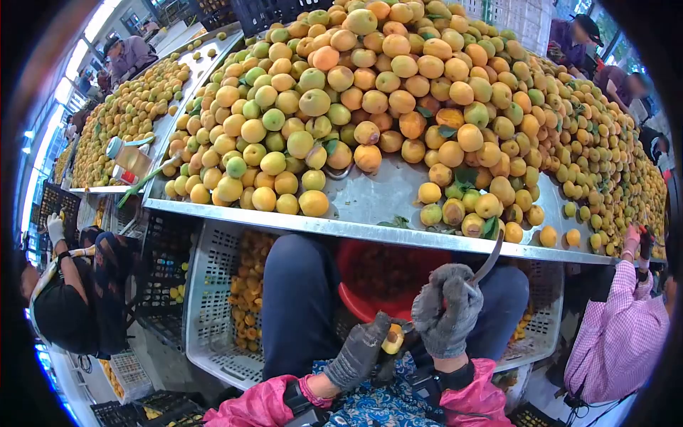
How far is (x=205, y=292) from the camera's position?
602mm

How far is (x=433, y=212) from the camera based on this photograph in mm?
370

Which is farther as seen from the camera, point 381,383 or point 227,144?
point 227,144

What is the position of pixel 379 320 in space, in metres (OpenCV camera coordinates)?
(0.040, 0.124, 0.272)

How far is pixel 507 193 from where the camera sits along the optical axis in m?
0.335

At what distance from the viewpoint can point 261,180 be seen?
1.287 feet

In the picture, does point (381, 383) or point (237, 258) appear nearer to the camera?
point (381, 383)

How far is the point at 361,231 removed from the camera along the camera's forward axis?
35.1 centimetres

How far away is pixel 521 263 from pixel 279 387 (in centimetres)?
92.2

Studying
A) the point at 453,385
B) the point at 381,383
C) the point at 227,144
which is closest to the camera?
the point at 453,385

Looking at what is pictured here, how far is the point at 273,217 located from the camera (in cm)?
36.8

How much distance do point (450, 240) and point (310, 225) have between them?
23.4 cm

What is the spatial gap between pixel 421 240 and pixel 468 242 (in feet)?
0.293

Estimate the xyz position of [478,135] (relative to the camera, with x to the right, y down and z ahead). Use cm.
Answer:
(22.1, -15.7, 30.5)

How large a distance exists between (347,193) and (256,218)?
18.0 centimetres

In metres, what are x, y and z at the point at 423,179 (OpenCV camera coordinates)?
(0.152, -0.099, 0.428)

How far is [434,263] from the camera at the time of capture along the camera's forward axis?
73.6 cm

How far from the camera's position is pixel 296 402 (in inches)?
9.54

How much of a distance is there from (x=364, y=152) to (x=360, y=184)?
6.6cm

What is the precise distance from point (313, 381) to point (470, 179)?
0.454 m

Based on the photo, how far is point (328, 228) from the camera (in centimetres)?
35.4

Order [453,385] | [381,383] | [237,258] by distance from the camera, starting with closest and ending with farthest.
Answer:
[453,385] → [381,383] → [237,258]
